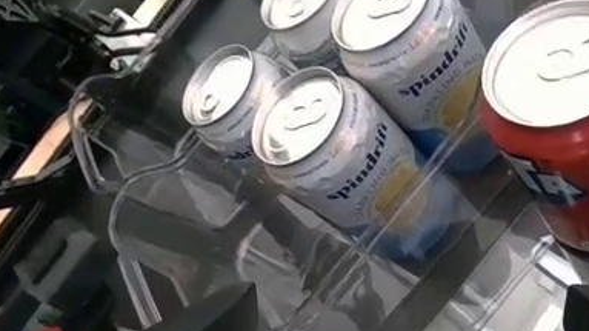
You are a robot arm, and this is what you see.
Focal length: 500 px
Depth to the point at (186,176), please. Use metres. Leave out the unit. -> 0.410
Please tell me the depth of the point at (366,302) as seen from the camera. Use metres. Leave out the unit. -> 0.320
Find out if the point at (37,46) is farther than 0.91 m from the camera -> No.
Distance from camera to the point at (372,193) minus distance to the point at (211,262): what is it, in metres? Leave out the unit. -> -0.174
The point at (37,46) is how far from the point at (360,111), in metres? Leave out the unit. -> 0.444
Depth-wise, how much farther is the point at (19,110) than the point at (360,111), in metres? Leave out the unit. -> 2.586
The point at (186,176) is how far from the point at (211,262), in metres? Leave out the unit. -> 0.075
